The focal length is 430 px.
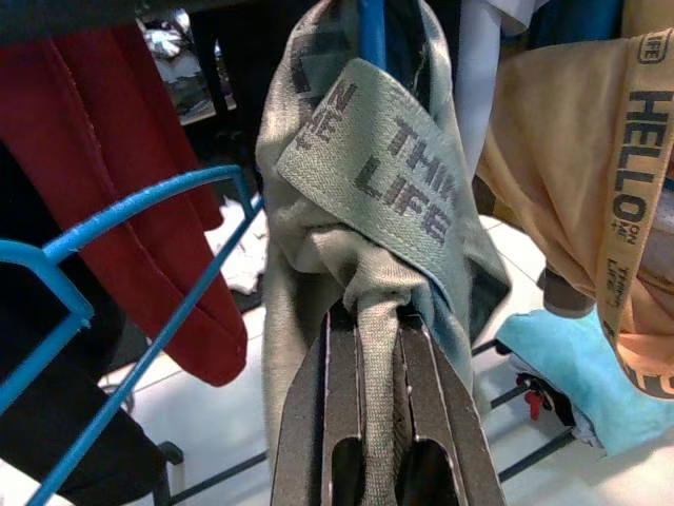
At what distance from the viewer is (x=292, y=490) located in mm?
63

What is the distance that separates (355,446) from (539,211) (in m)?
0.331

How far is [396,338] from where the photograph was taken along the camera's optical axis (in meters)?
0.084

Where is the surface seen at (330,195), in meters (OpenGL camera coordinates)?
(-0.002, 0.012, -0.096)

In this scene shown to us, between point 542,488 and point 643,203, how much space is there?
715 millimetres

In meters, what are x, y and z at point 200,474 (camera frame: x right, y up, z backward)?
(-0.266, -0.432, -0.814)

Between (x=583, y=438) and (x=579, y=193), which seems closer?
(x=579, y=193)

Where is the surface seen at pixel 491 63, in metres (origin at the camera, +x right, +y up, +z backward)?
(0.112, 0.138, -0.311)

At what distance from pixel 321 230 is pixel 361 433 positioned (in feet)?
0.157

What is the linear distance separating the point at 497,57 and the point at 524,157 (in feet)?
0.267

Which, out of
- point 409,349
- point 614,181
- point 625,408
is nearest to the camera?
point 409,349

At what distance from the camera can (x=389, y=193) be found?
0.318 feet

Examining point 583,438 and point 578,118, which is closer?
point 578,118

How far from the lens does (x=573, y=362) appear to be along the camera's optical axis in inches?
29.56

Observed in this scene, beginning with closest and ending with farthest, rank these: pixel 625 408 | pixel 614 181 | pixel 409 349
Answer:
pixel 409 349, pixel 614 181, pixel 625 408

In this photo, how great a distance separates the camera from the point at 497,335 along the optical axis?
35.02 inches

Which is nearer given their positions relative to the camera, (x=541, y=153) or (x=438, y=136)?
(x=438, y=136)

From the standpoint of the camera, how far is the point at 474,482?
63mm

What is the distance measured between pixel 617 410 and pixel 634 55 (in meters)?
0.654

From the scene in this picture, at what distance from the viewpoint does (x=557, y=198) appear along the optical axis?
32.7 centimetres

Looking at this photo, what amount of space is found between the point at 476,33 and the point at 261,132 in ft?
0.844

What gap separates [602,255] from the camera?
31.1 cm

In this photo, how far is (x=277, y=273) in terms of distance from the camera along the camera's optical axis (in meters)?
0.117
